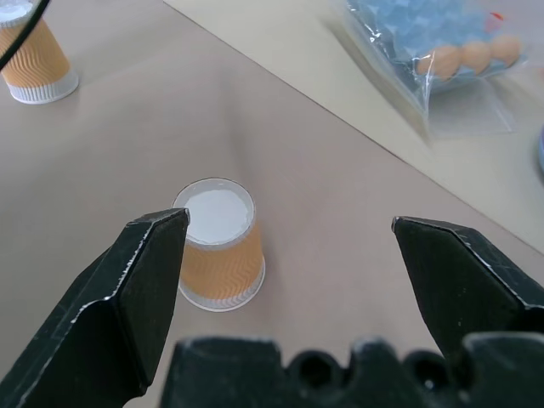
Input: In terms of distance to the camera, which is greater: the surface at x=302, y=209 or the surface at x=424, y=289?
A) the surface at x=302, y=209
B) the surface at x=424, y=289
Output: A
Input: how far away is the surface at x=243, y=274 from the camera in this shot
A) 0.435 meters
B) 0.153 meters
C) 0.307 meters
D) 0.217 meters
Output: D
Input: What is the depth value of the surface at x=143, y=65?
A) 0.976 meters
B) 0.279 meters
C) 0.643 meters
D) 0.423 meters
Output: D
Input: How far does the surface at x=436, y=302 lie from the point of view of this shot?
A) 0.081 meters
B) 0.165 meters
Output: A
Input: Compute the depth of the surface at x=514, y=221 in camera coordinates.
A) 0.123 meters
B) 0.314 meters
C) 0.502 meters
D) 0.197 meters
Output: B
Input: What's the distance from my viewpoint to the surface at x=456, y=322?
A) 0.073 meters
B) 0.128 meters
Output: A
